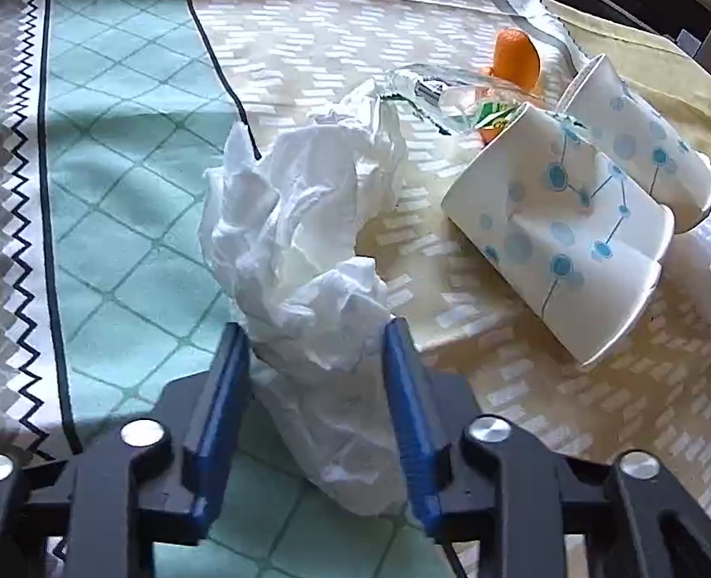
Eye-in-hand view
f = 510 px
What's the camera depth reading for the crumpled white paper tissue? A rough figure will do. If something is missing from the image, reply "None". approx. 120 millimetres
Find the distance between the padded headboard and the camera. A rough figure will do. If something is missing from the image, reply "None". None
